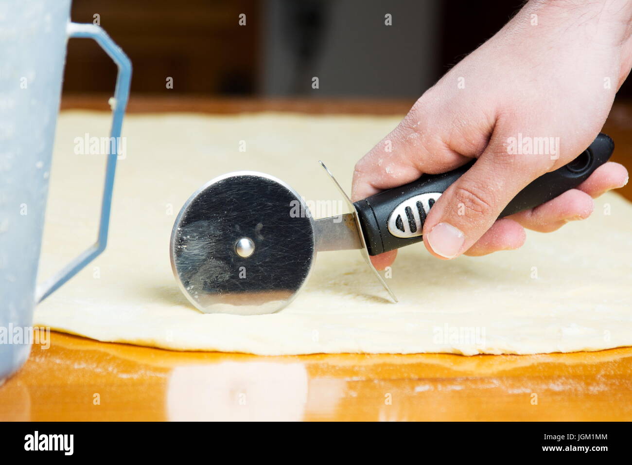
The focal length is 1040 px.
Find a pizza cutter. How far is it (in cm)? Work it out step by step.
Pixel: (283, 235)
Opposite edges: (172, 263), (608, 155)
Size in pixels = √((608 − 172)² + (263 − 155)²) = 449 px
Real size ≈ 19.5 cm
Distance from the camera = focal length × real size ÷ size in pixels = 1040 × 19.5 ÷ 449 = 45.2 cm
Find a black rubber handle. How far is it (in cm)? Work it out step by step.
Pixel: (422, 193)
Opposite edges: (361, 224), (612, 152)
Size in pixels = √((612 − 361)² + (224 − 152)²) = 261 px
Real size ≈ 11.7 cm
Distance from the camera = focal length × real size ÷ size in pixels = 1040 × 11.7 ÷ 261 = 46.6 cm
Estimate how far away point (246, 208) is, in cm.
44.3
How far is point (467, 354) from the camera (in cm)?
43.9
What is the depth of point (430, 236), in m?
0.463
